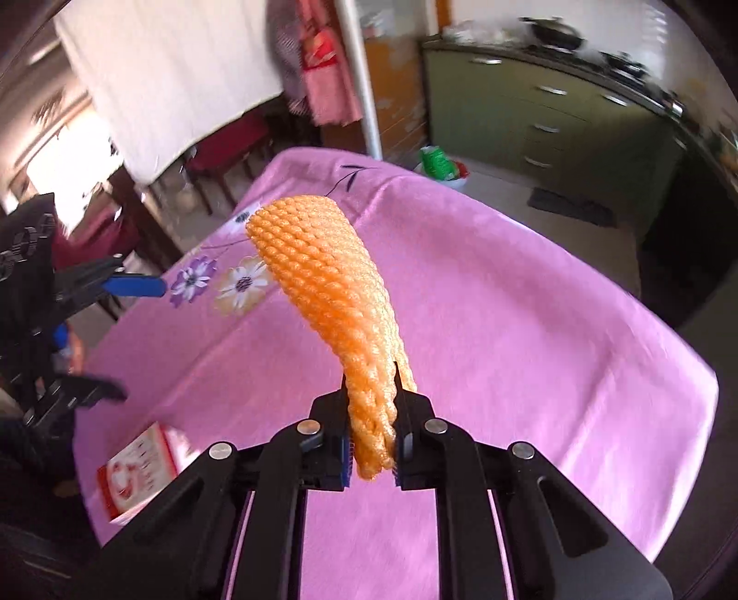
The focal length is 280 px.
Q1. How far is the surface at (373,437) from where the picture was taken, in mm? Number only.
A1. 79

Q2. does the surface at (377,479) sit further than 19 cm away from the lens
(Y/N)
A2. N

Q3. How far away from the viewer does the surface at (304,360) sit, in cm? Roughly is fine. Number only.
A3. 20

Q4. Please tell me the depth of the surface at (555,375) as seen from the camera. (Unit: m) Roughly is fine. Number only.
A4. 0.15

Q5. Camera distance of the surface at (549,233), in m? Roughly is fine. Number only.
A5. 1.15

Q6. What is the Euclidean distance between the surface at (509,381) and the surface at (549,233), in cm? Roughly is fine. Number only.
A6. 133

